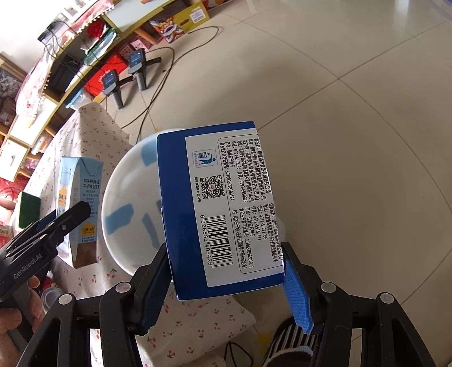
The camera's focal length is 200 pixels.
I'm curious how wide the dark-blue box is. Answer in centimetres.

5.8

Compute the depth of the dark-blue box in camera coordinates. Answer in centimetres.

10.3

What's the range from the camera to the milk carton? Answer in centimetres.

18.0

